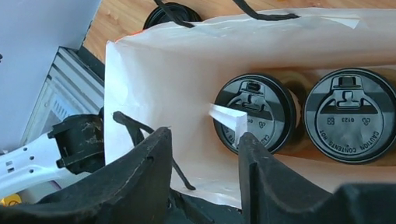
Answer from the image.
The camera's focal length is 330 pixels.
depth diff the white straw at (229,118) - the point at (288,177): 9.1 inches
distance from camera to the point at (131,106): 11.3 inches
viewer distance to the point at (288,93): 12.9 inches
